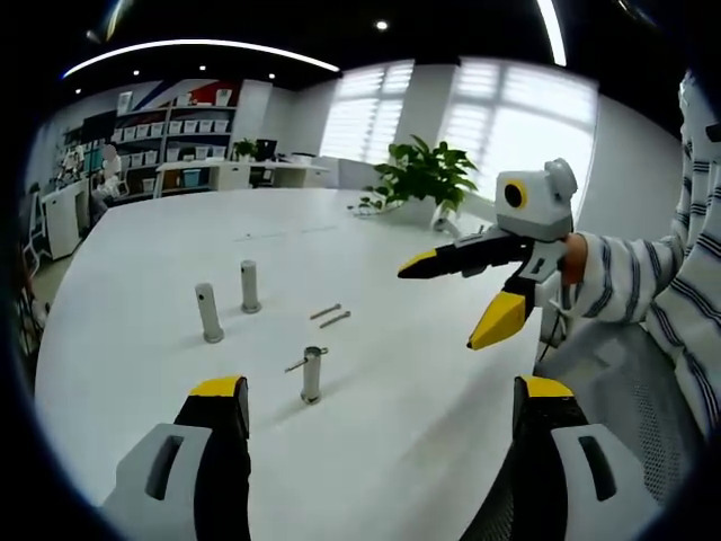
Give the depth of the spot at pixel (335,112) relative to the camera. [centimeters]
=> approximately 351.1 cm
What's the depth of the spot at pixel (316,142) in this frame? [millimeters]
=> approximately 3949 mm
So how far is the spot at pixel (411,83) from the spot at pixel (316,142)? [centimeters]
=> approximately 224.8 cm
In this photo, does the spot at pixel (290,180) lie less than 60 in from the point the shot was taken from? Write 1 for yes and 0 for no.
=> 0
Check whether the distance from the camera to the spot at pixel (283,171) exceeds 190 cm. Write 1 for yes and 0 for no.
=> 1
